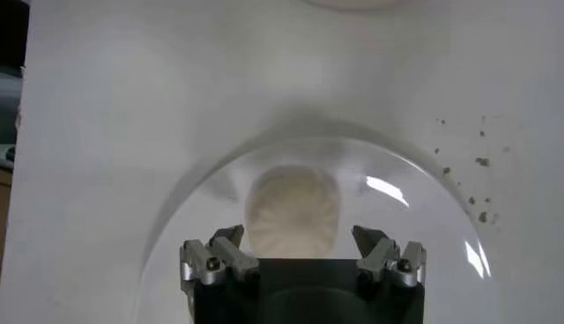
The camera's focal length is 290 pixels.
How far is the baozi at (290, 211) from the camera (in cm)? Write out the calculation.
Actual span ≈ 8.6 cm
Opposite edges: (245, 211), (338, 211)
Apparent span = 338 - 245 = 93 px
Depth = focal length · actual span / apparent span = 290 · 8.6 / 93 = 26.8 cm
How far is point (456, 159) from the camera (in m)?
0.294
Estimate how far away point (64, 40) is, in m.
0.266
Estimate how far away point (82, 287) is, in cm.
25.1
